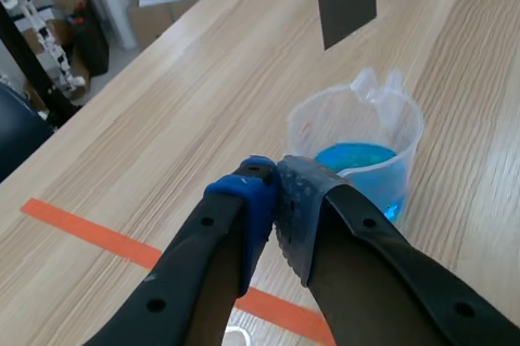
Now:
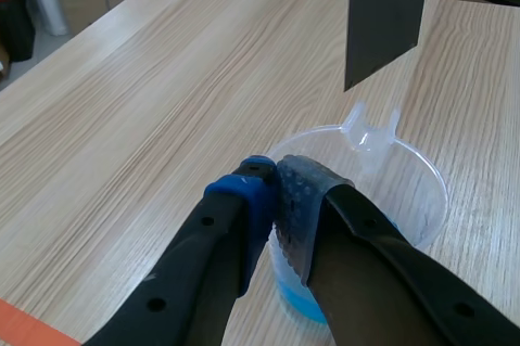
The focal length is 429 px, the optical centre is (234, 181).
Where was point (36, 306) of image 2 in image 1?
[141, 235]
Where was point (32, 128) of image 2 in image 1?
[124, 117]
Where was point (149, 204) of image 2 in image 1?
[216, 163]
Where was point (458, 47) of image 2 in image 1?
[478, 17]
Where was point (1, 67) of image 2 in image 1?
[83, 82]
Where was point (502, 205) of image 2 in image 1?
[500, 143]
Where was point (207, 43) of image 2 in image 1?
[257, 39]
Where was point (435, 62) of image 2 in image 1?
[455, 33]
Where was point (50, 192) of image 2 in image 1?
[143, 161]
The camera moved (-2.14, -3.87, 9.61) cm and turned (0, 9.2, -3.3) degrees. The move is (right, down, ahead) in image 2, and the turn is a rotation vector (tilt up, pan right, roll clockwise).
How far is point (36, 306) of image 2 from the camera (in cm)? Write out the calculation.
Same point in image 1: (141, 235)
Lens distortion: small
Without the rotation = (141, 235) rotated by (0, -9.2, 3.3) degrees = (62, 230)
Shift in y = 230 - 306 = -76 px
Pixels from centre = 230 - 181 = 49 px
Depth = (focal length × move down - pixels from centre × move ahead) / shift = (429 × (-3.87) - 49 × 9.61) / (-76) = (-1660.23 - 470.89) / (-76) = -2131.12 / (-76) = 28.0 cm
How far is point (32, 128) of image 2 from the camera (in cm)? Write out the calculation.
Same point in image 1: (124, 117)
Lens distortion: small
Without the rotation = (124, 117) rotated by (0, -9.2, 3.3) degrees = (51, 105)
Shift in y = 105 - 128 = -23 px
Pixels from centre = 105 - 181 = -76 px
Depth = (focal length × move down - pixels from centre × move ahead) / shift = (429 × (-3.87) - (-76) × 9.61) / (-23) = (-1660.23 - (-730.36)) / (-23) = -929.87 / (-23) = 40.4 cm
